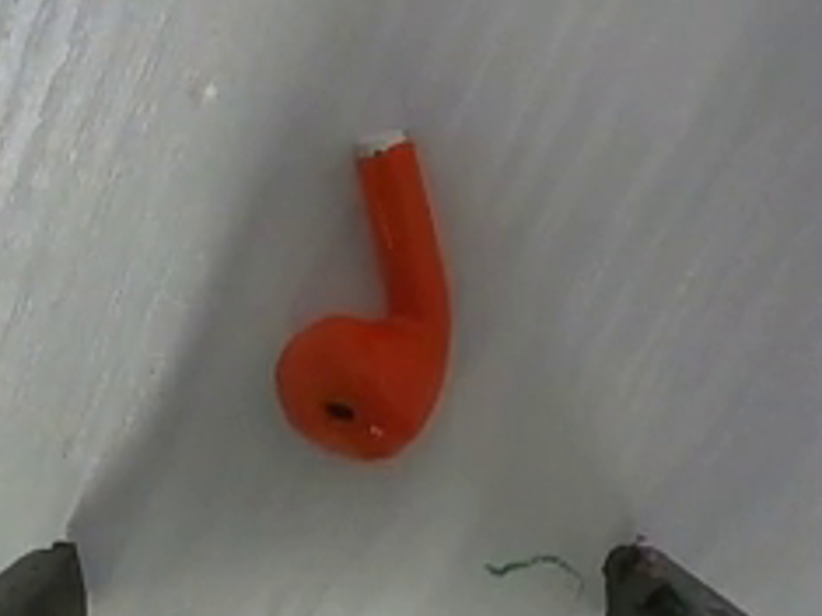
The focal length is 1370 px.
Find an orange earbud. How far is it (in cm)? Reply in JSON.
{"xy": [355, 379], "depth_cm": 13.3}
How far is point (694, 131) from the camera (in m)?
0.133
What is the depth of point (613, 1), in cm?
12.9
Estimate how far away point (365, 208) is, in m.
0.136
